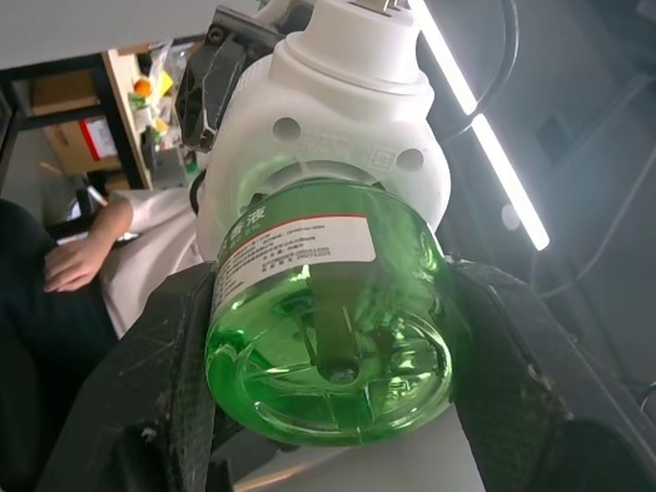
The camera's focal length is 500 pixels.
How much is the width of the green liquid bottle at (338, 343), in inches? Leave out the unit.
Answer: 1.6
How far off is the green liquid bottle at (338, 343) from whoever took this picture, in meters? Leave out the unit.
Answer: 0.075
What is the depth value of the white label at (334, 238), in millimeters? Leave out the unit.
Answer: 82
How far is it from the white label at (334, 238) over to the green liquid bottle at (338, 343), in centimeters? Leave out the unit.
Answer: 1.7
